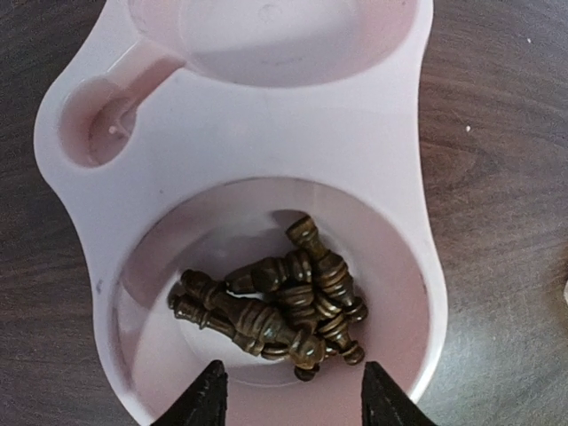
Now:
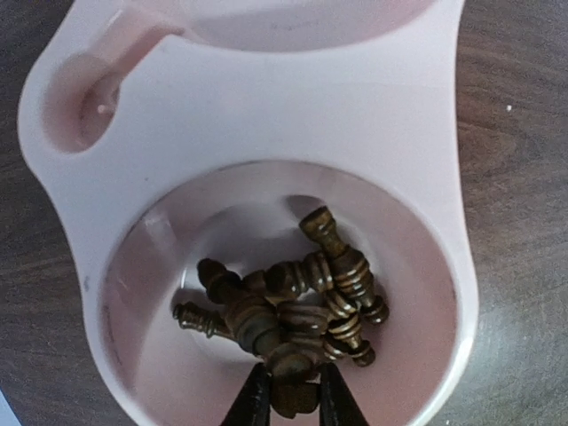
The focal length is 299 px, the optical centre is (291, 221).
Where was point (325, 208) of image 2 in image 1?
[308, 217]
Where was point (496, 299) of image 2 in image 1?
[463, 301]
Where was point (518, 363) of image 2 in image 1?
[490, 362]
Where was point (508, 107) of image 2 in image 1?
[468, 128]
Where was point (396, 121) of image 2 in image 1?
[365, 138]
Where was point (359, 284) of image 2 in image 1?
[340, 285]
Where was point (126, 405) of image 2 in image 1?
[123, 399]
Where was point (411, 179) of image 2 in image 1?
[378, 185]
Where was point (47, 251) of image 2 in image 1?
[41, 258]
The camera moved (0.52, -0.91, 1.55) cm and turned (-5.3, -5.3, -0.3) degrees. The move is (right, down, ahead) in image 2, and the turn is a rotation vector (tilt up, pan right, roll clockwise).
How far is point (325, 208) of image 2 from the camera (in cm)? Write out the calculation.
In image 1: (308, 217)
Lens distortion: small
Corrected for the turn = (308, 217) rotated by (5.3, 5.3, 0.3) degrees = (336, 189)
Shift in y = 189 - 208 = -19 px
Pixels from centre = 189 - 221 = -32 px
Depth = (focal length · move down - pixels from centre · move ahead) / shift = (299 · (-0.91) - (-32) · 1.55) / (-19) = (-272.09 - (-49.6)) / (-19) = -222.49 / (-19) = 11.7 cm
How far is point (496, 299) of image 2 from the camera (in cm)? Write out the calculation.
In image 1: (463, 301)
Lens distortion: too large to triangulate
Depth ≈ 13.9 cm
